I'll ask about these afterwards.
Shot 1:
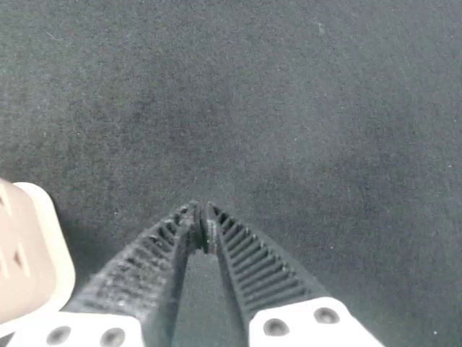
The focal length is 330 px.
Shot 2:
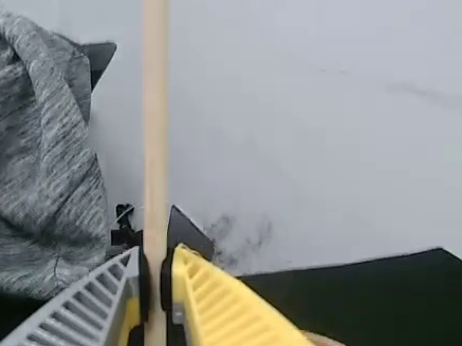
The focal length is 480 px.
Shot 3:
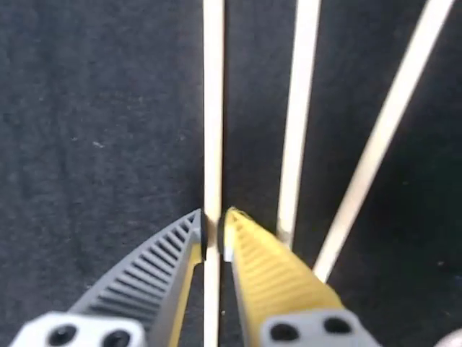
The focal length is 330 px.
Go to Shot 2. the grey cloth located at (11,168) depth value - 17.3 in
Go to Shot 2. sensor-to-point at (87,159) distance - 17.5 in
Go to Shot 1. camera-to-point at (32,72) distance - 8.1 in
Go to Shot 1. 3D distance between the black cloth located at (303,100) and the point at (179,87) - 3.3 in
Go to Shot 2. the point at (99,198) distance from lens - 17.5 in
